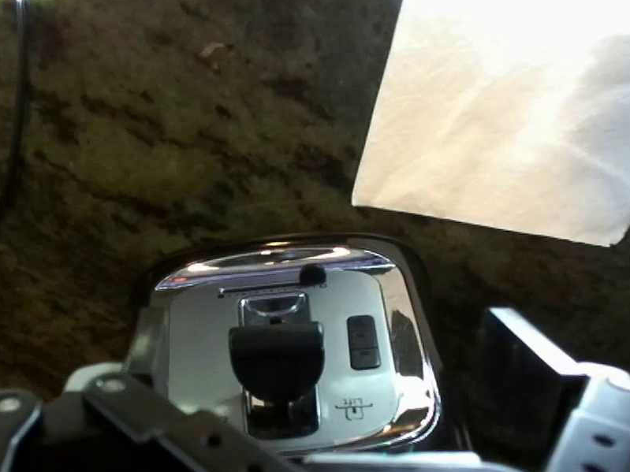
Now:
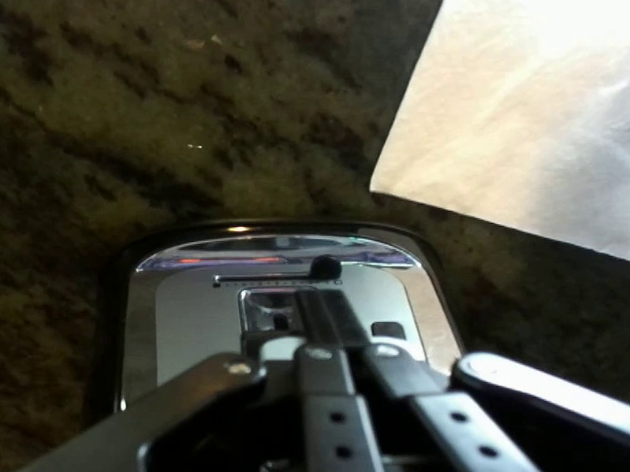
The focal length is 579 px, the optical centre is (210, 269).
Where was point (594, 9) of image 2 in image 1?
[528, 32]
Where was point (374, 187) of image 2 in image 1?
[355, 201]
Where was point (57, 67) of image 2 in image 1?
[81, 129]
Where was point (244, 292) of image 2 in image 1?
[243, 301]
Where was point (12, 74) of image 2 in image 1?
[46, 139]
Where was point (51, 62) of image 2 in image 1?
[76, 126]
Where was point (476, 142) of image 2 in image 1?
[442, 154]
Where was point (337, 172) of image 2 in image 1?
[324, 191]
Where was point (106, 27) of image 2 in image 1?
[116, 94]
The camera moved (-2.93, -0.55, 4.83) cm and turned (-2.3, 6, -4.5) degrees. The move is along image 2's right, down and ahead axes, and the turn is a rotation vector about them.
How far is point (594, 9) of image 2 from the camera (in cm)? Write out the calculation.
Same point in image 1: (528, 32)
Lens distortion: small
With the camera's turn undone = (528, 32) rotated by (2.3, -6, 4.5) degrees = (475, 40)
Disparity in x = 475 − 594 = -119 px
Pixels from centre = 475 − 210 = 265 px
Depth = (focal length × move right − pixels from centre × move ahead) / disparity = (579 × (-2.93) − 265 × 4.83) / (-119) = (-1696.47 − 1279.95) / (-119) = -2976.42 / (-119) = 25.0 cm
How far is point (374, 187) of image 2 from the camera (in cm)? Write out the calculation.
Same point in image 1: (355, 201)
Lens distortion: small
With the camera's turn undone = (355, 201) rotated by (2.3, -6, 4.5) degrees = (298, 188)
Disparity in x = 298 − 374 = -76 px
Pixels from centre = 298 − 210 = 88 px
Depth = (focal length × move right − pixels from centre × move ahead) / disparity = (579 × (-2.93) − 88 × 4.83) / (-76) = (-1696.47 − 425.04) / (-76) = -2121.51 / (-76) = 27.9 cm
